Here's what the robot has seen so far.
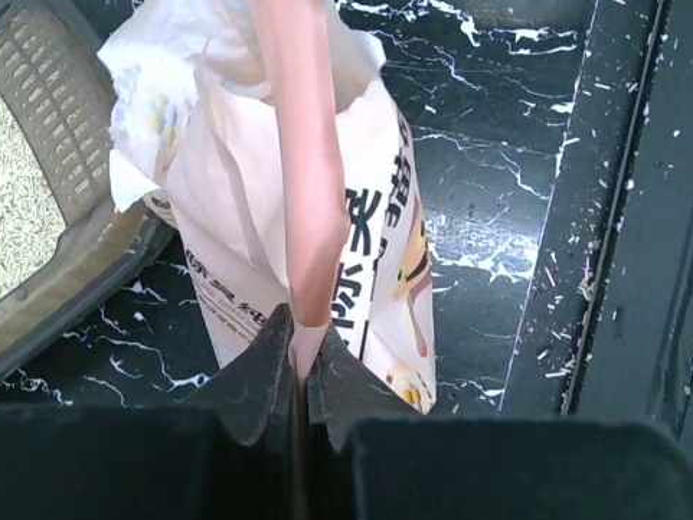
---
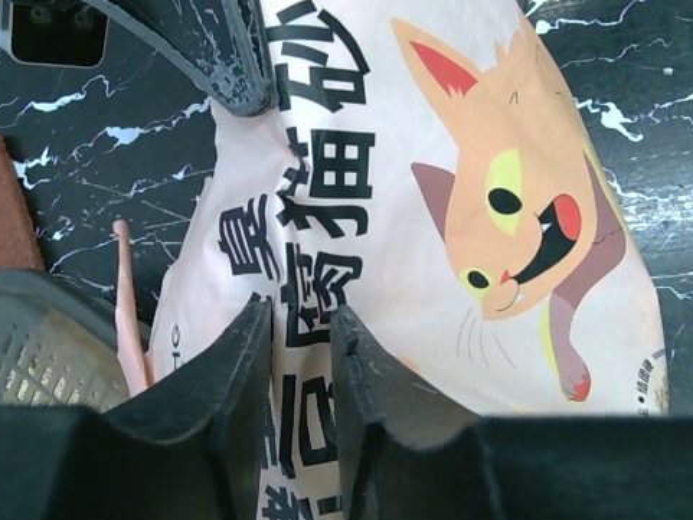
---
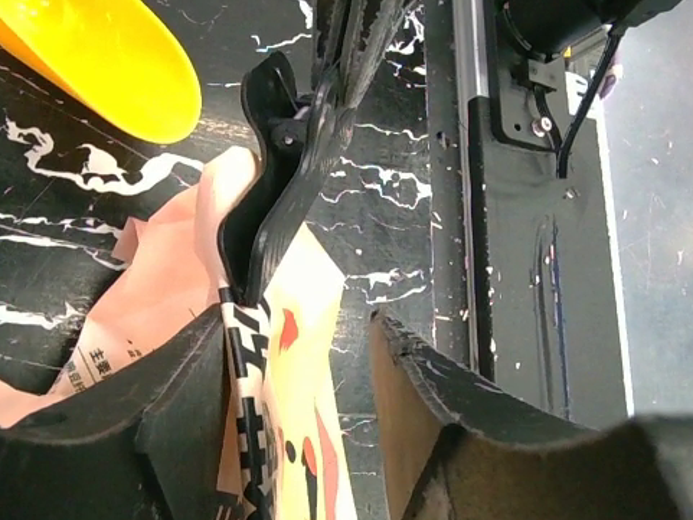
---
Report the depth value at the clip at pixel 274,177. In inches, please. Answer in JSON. {"result_in": 5.7}
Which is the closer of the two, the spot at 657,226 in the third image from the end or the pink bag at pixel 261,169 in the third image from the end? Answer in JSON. {"result": "pink bag at pixel 261,169 in the third image from the end"}
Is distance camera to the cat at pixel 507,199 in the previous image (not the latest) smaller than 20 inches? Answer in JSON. {"result": true}
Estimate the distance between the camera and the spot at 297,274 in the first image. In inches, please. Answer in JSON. {"result_in": 4.0}
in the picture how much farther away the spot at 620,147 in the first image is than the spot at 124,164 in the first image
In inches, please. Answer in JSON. {"result_in": 8.0}
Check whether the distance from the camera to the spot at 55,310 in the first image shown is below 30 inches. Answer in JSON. {"result": true}
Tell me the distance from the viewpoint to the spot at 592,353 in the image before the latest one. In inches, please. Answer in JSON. {"result_in": 7.3}
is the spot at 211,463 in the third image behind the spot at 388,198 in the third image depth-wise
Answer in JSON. {"result": false}
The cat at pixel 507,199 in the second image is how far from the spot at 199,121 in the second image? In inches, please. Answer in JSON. {"result_in": 8.9}
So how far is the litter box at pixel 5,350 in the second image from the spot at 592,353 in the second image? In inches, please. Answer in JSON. {"result_in": 10.5}
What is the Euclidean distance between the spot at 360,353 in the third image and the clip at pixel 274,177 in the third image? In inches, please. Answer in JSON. {"result_in": 7.7}
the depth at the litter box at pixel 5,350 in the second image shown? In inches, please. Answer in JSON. {"result_in": 10.7}
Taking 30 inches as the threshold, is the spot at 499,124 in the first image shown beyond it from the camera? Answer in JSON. {"result": false}
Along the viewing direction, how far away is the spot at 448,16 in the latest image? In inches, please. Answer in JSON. {"result_in": 16.7}
